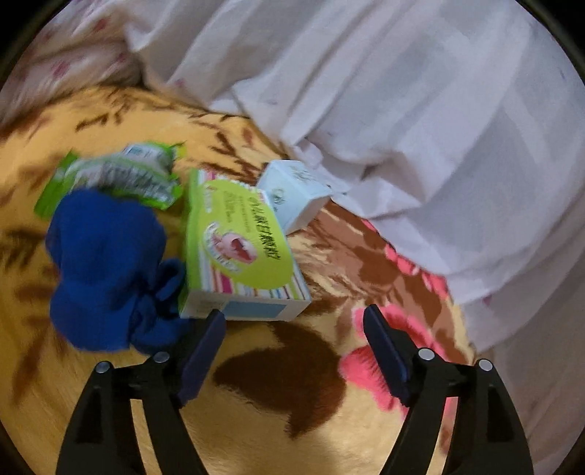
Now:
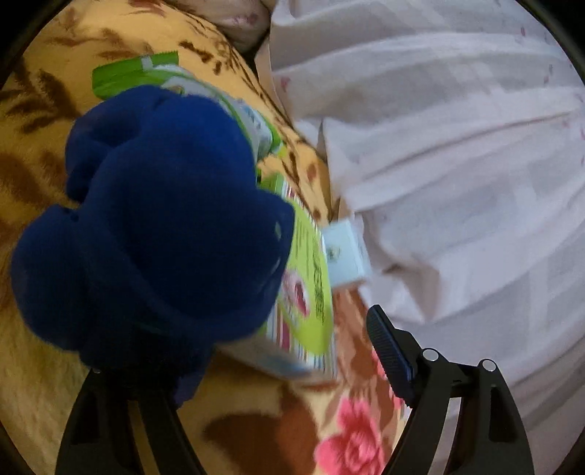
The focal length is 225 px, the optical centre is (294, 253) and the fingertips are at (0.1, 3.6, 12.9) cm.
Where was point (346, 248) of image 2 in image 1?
[286, 186]
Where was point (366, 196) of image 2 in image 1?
[299, 126]
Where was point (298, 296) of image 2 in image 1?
[237, 249]
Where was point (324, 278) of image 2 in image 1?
[272, 221]
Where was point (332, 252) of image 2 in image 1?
[276, 195]
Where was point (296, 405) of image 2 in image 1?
[295, 332]
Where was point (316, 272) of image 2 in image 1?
[259, 222]
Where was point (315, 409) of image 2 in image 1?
[321, 329]
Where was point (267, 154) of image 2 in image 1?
[170, 165]
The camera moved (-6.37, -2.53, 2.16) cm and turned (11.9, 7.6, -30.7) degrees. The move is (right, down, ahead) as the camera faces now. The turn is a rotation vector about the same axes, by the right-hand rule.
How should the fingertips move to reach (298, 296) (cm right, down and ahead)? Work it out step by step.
Same point in image 1: (237, 249)
Lens distortion: small
Corrected for the turn = (237, 249) rotated by (-11.9, -7.6, 30.7) degrees = (203, 257)
Parallax in x = 203 - 298 = -95 px
Pixels from centre = 203 - 294 = -91 px
Depth = (focal length * move right - pixels from centre * move ahead) / parallax = (225 * (-6.37) - (-91) * 2.16) / (-95) = (-1433.25 - (-196.56)) / (-95) = -1236.69 / (-95) = 13.0 cm
Right of the camera = (x - centre x) * depth / focal length = (298 - 294) * 13.0 / 225 = 0.2 cm
Down from the camera = (y - centre y) * depth / focal length = (296 - 253) * 13.0 / 225 = 2.5 cm
From the fingertips = (right, down, depth) - fingertips = (0.2, 2.5, 13.0) - (0.1, 3.6, 12.9) = (0.1, -1.1, 0.1) cm
Would closing now pinch that exact spot? maybe
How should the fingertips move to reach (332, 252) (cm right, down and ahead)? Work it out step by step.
Same point in image 1: (276, 195)
Lens distortion: small
Corrected for the turn = (276, 195) rotated by (-11.9, -7.6, 30.7) degrees = (268, 232)
Parallax in x = 268 - 332 = -64 px
Pixels from centre = 268 - 294 = -26 px
Depth = (focal length * move right - pixels from centre * move ahead) / parallax = (225 * (-6.37) - (-26) * 2.16) / (-64) = (-1433.25 - (-56.16)) / (-64) = -1377.09 / (-64) = 21.5 cm
Right of the camera = (x - centre x) * depth / focal length = (332 - 294) * 21.5 / 225 = 3.6 cm
Down from the camera = (y - centre y) * depth / focal length = (252 - 253) * 21.5 / 225 = -0.1 cm
From the fingertips = (right, down, depth) - fingertips = (3.6, -0.1, 21.5) - (0.1, 3.6, 12.9) = (3.5, -3.7, 8.6) cm
Would closing now pinch that exact spot? no
